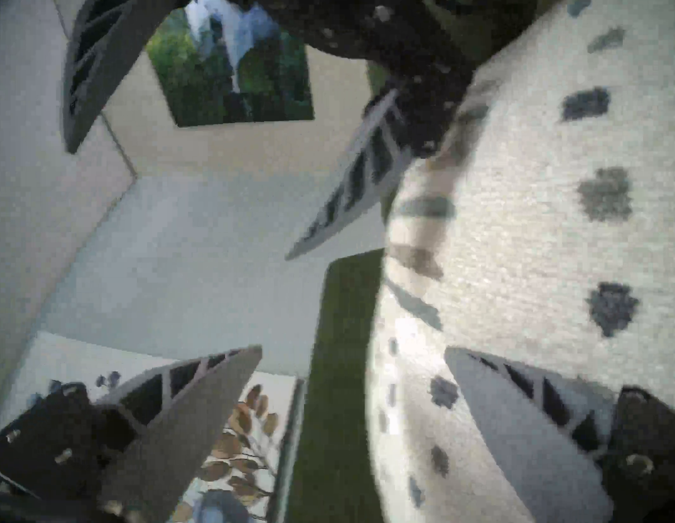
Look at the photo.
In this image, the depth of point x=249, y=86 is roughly 1.47 metres.
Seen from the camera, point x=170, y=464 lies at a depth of 0.07 metres.
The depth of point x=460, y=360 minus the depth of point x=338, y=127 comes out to -1.49 metres.
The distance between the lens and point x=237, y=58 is 1.37 metres.
